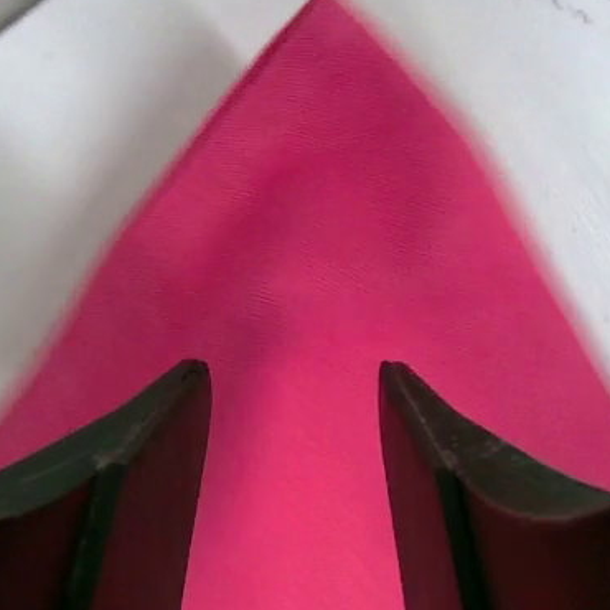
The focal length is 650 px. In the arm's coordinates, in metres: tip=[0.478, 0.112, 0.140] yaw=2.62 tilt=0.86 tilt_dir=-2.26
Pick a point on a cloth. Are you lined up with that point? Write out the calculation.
Cloth: pixel (307, 286)
Where the gripper would land, going straight down: (252, 332)
Error right in the image: about 0.022 m
Error up in the image: about 0.017 m
Image right, in the arm's axes = (cos(yaw), sin(yaw)) = (cos(2.62), sin(2.62)) = (-0.867, 0.498)
Image up, in the arm's axes = (-sin(yaw), cos(yaw)) = (-0.498, -0.867)
Move = error right * image right + error up * image up = 0.022 * (-0.867, 0.498) + 0.017 * (-0.498, -0.867) = (-0.028, -0.004) m
Goal = tip + move = (0.478, 0.112) + (-0.028, -0.004) = (0.450, 0.108) m
Distance to move = sqrt((-0.028)^2 + (-0.004)^2) = 0.028 m
Lined up (within 0.02 m)? 0.028 >= 0.02, so no
